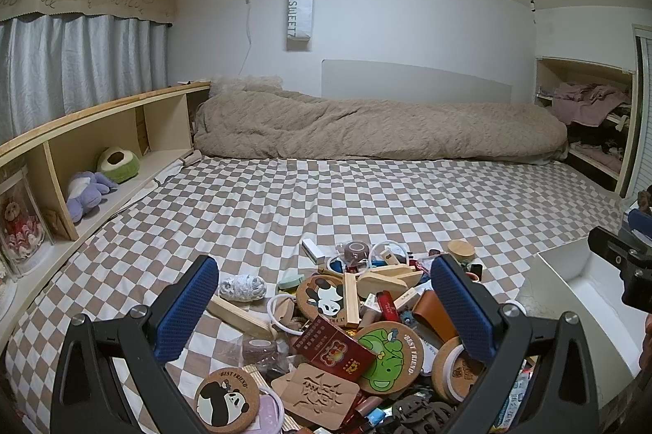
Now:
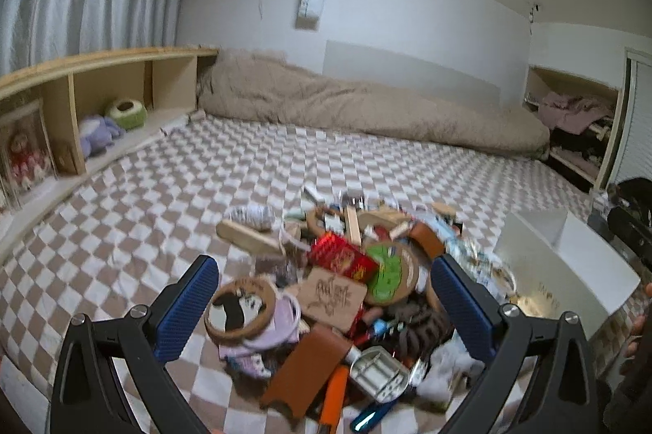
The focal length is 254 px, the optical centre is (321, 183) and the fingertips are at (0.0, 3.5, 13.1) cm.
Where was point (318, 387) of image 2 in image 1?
out of view
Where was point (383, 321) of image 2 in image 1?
[381, 410]
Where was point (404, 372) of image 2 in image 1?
out of view
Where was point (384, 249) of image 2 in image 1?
[384, 334]
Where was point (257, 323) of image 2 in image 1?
[241, 424]
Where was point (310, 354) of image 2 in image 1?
out of view
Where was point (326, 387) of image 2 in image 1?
out of view
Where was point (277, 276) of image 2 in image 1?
[264, 367]
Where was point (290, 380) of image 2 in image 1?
out of view
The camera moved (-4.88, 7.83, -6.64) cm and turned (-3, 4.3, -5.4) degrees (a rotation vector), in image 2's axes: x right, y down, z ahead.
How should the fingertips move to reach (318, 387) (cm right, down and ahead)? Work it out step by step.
Match in image 1: out of view, so can't triangulate
Depth by eye ≈ 18.1 cm
Right of the camera ≈ -0.3 cm
Down from the camera ≈ 19.1 cm
Offset = (right, down, depth) - fingertips = (-0.3, 19.1, 18.1) - (0.0, 3.5, 13.1) = (-0.3, 15.6, 5.0) cm
Would closing now pinch that exact spot? no
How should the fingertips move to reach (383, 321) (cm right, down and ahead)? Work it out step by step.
Match in image 1: (381, 410)
Lens distortion: too large to triangulate
Depth by eye ≈ 27.7 cm
Right of the camera ≈ 7.7 cm
Down from the camera ≈ 17.2 cm
Offset = (right, down, depth) - fingertips = (7.7, 17.2, 27.7) - (0.0, 3.5, 13.1) = (7.7, 13.7, 14.6) cm
Would closing now pinch that exact spot? no
